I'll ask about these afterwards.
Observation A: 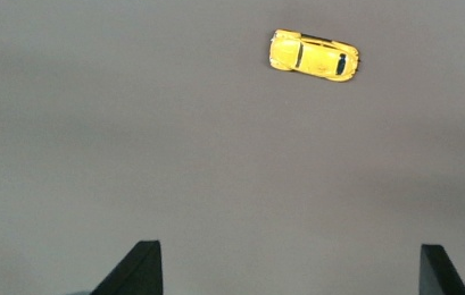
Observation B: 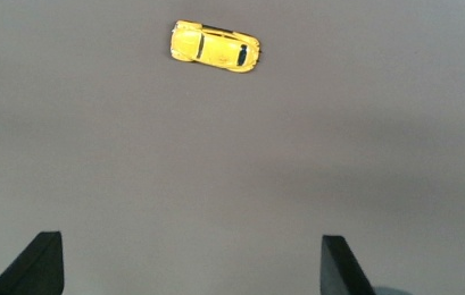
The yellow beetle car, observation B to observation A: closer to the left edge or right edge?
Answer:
right edge
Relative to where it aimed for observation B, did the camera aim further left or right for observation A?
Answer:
left
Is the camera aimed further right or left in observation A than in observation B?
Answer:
left
